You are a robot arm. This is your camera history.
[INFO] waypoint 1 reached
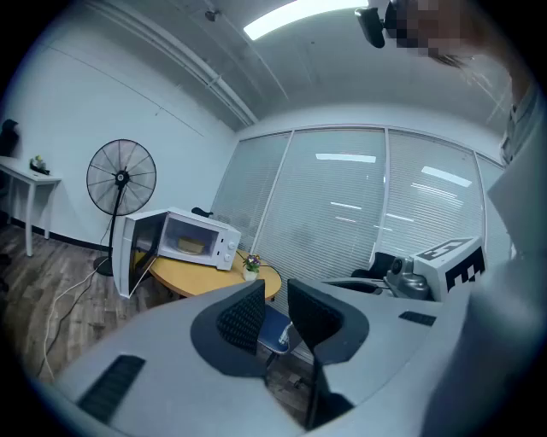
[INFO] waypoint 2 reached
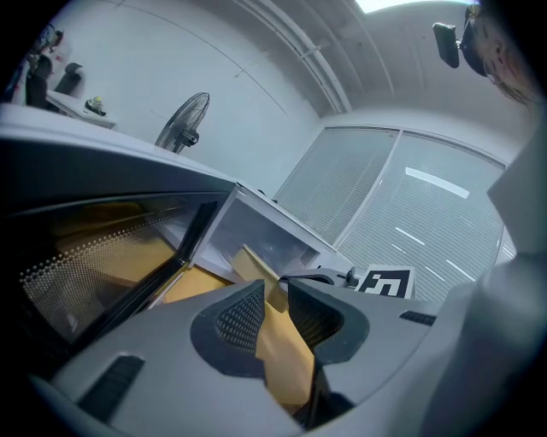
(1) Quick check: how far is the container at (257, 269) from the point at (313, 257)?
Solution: 19.7 centimetres.
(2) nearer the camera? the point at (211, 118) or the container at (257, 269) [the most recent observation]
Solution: The container at (257, 269).
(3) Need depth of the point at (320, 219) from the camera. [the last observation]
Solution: 115.5 centimetres.
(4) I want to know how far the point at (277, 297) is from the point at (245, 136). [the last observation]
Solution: 171.1 centimetres.
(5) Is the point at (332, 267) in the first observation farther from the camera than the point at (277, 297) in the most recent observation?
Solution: Yes.
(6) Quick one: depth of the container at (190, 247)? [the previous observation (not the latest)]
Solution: 65.4 centimetres.
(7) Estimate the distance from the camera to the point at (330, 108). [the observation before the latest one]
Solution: 132.1 centimetres.
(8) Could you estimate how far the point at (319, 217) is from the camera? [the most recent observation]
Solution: 117.4 centimetres.
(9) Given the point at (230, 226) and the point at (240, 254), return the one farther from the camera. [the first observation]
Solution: The point at (240, 254).
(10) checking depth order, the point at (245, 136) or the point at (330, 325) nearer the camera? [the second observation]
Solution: The point at (330, 325).
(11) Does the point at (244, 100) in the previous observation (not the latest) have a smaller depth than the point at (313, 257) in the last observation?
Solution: No.
